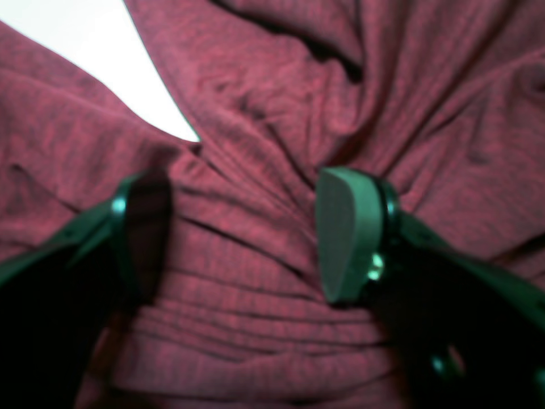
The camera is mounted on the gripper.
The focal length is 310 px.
The shirt @ 240,318 is at a depth of 10.1 cm.
The surface at 284,36 is at a depth of 14.3 cm.
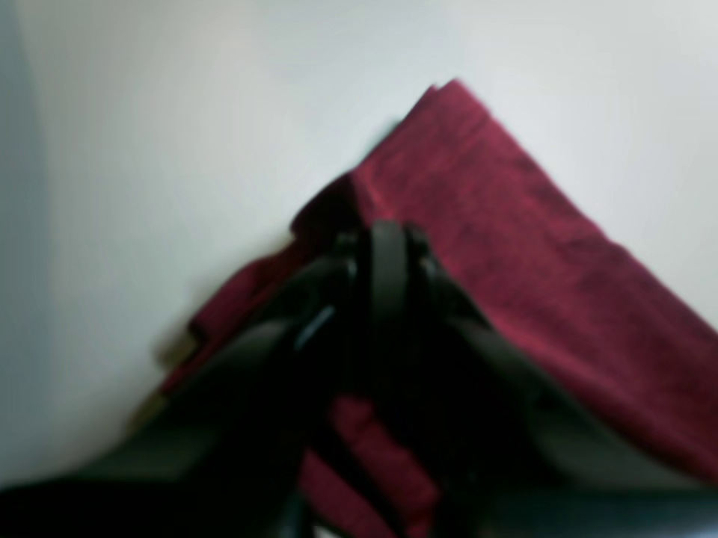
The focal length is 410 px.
The table @ 112,150 is at a depth of 14.3 cm.
The surface at 654,104 is at a depth of 22.3 cm.
